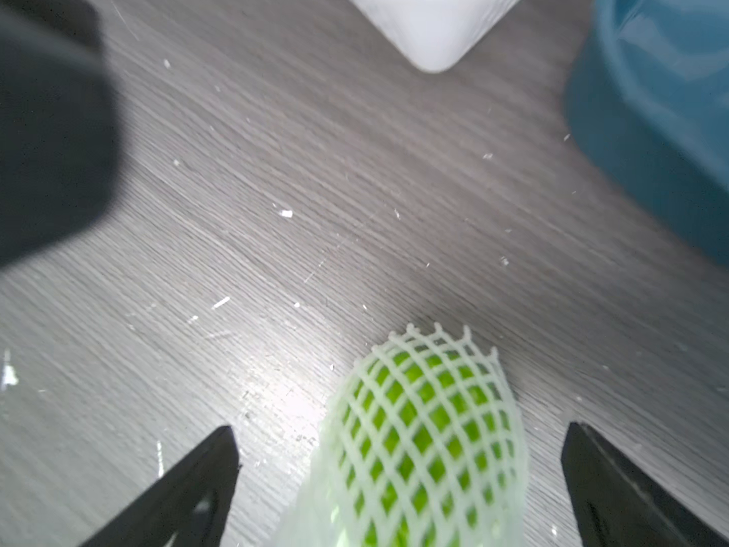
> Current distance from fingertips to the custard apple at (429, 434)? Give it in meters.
Roughly 0.026 metres.
